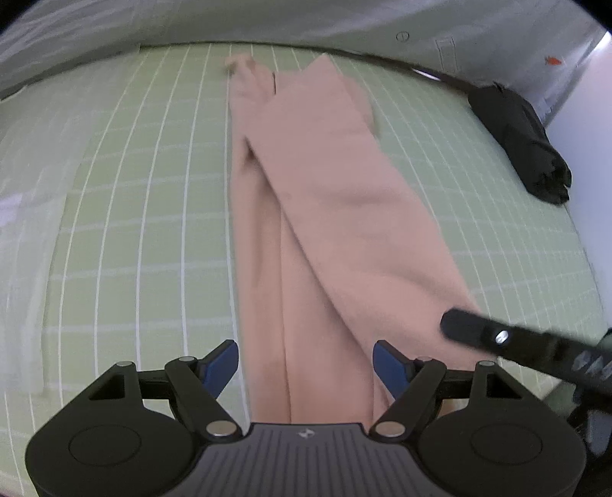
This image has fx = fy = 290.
What is the depth separation between the green grid-patterned sheet at <145, 214> and the black folded cloth at <524, 145>, the farther of the two? Reply in plain English. -> Depth difference is 16.6 cm.
Depth reading at pixel <171, 192>? Reply in plain English. -> I'd estimate 23.5 cm.
what depth is the long pink garment at <325, 214> at
Reply in plain English. -> It's about 24.1 cm away.
For pixel <358, 191> and pixel <437, 90>, whose distance to the camera is larger? Reply in plain English. -> Pixel <437, 90> is further away.
From the camera, how far is pixel <157, 300>? Reply in plain English. -> Roughly 19.9 cm.
